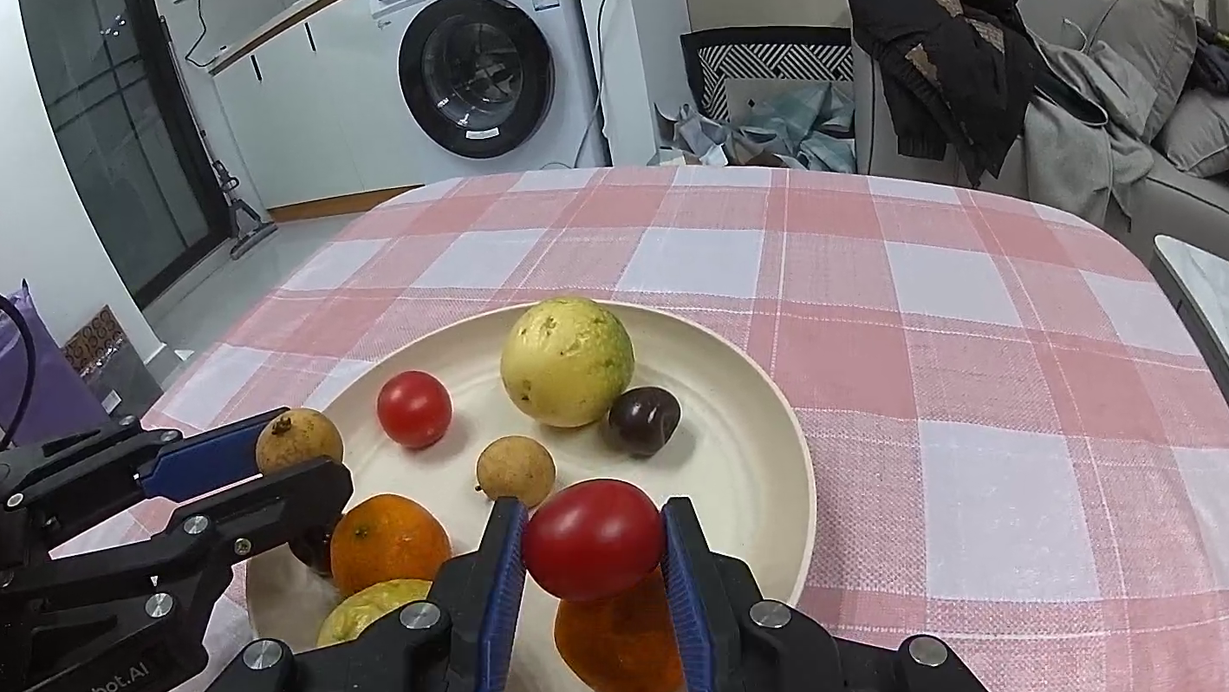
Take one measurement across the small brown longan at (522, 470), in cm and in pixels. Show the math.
Real size ≈ 2.7 cm
Edges: (478, 460), (556, 479)
Size in the image = √((556 − 478)² + (479 − 460)²) = 80 px
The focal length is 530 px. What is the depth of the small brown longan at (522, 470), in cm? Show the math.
Depth = focal length × real size ÷ size in the image = 530 × 2.7 ÷ 80 = 17.9 cm
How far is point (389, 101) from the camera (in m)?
1.442
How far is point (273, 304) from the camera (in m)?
0.372
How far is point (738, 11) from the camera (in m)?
1.322
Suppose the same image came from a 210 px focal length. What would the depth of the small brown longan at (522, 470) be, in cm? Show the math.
Depth = focal length × real size ÷ size in the image = 210 × 2.7 ÷ 80 = 7.1 cm
